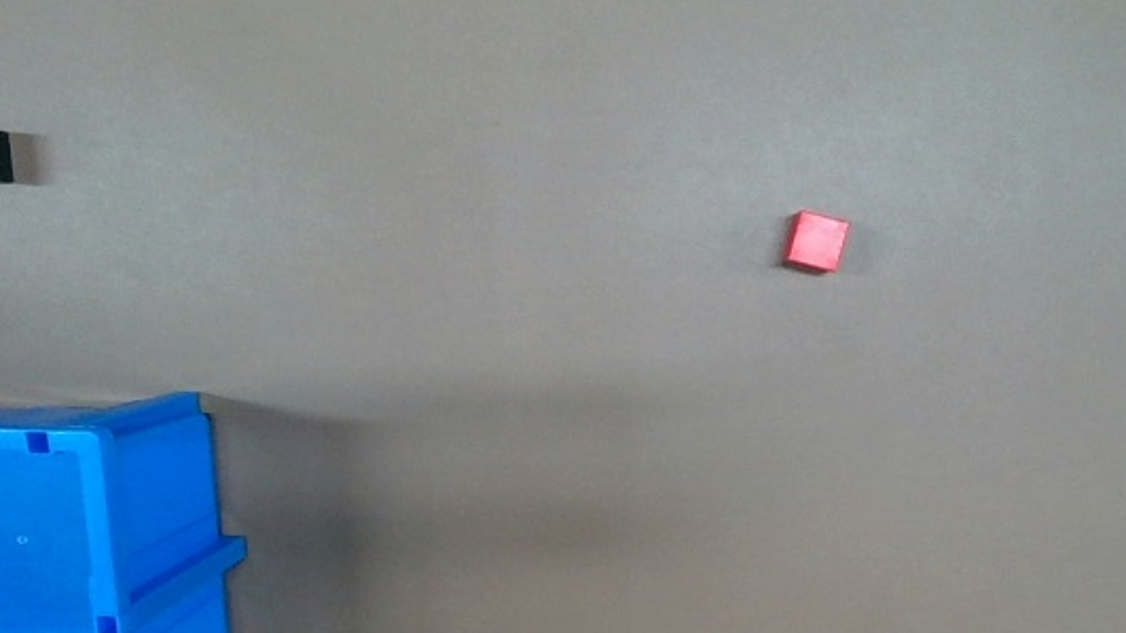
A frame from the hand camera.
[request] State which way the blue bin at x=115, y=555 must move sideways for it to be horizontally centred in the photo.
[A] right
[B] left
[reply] [A] right
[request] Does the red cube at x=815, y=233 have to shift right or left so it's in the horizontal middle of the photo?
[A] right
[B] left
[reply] [B] left
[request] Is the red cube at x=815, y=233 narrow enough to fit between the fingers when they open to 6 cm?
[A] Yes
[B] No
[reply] [A] Yes
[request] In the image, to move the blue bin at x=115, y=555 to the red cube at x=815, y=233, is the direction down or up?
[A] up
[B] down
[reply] [A] up
